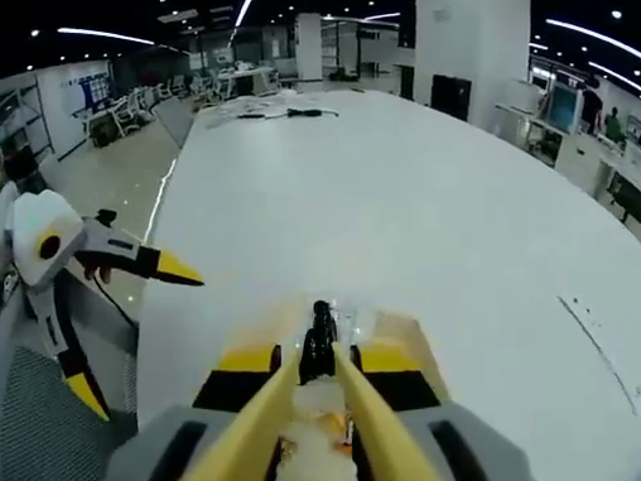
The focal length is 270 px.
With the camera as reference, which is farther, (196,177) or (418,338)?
(196,177)

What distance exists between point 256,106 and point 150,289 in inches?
41.75

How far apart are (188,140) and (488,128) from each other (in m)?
2.783

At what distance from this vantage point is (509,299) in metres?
0.297

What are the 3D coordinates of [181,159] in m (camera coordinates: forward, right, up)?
(0.699, -0.423, 0.241)

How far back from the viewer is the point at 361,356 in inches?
3.80

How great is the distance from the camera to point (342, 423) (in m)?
0.199

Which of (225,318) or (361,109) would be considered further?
(361,109)

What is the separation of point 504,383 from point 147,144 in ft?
16.061

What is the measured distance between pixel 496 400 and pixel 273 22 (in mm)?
7058

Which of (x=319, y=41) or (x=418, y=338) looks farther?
(x=319, y=41)

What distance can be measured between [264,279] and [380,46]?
6.595m

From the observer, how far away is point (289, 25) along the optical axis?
15.684 ft

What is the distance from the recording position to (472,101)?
82.65 inches

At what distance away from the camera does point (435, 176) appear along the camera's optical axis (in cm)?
57.3

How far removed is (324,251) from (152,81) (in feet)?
22.530

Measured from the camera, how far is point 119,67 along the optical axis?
3.916 m

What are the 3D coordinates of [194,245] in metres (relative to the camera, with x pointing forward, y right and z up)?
(0.399, -0.204, -0.010)

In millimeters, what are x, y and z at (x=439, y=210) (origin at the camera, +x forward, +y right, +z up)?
(464, 225, 56)

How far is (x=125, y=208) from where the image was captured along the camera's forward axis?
205.7 centimetres

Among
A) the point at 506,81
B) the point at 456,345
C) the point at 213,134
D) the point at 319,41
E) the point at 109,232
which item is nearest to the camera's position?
the point at 109,232

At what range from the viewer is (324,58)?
5.330 m

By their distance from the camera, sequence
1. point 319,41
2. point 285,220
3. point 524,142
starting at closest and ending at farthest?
point 285,220, point 524,142, point 319,41
